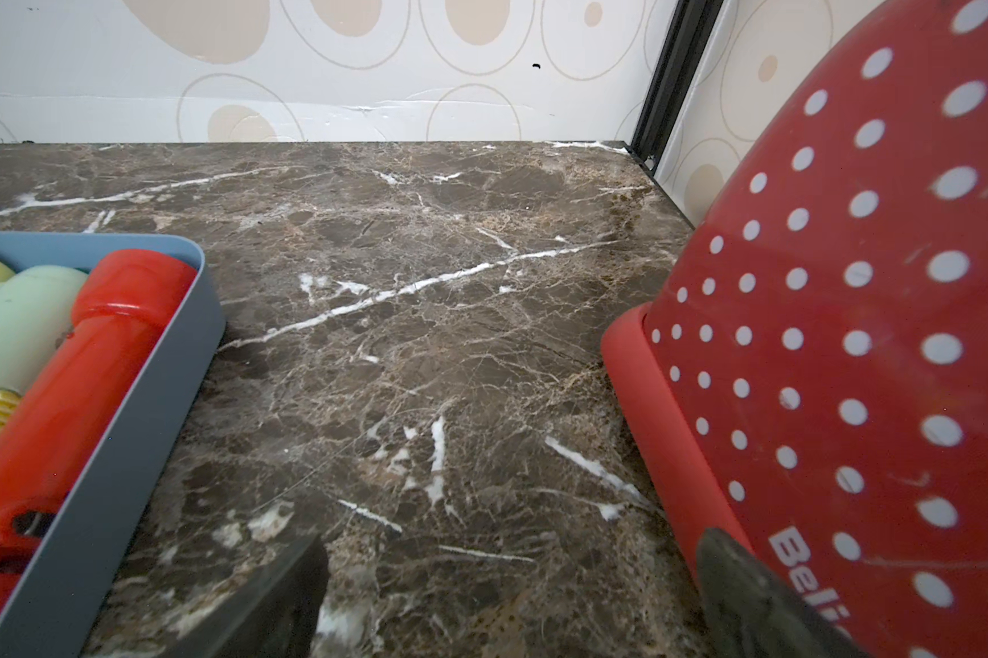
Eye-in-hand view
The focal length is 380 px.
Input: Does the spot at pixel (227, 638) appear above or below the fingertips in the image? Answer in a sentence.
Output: In the image, the spot at pixel (227, 638) is below the fingertips.
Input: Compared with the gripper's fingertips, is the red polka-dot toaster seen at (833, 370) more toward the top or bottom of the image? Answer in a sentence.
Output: The red polka-dot toaster seen at (833, 370) is closer to the top edge than the gripper's fingertips.
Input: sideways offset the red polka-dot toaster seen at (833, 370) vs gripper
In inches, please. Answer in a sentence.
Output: To be in line with the red polka-dot toaster seen at (833, 370), the fingertips should slide 3.5 in right.
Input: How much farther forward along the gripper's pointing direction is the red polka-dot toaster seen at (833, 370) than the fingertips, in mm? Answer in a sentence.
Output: The remaining forward travel before the fingers are even with the red polka-dot toaster seen at (833, 370) is 28 mm.
